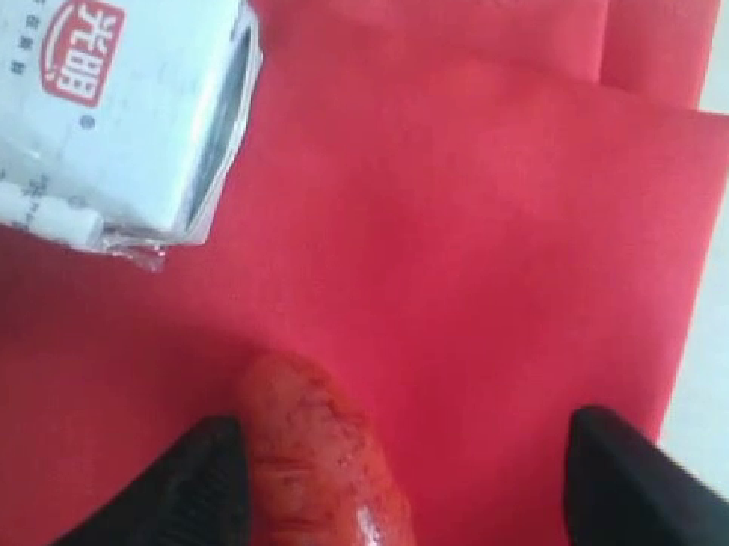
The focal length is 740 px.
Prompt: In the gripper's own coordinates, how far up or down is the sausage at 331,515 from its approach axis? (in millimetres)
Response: Down: 23 mm.

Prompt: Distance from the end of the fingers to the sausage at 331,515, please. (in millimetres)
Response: Roughly 31 mm.

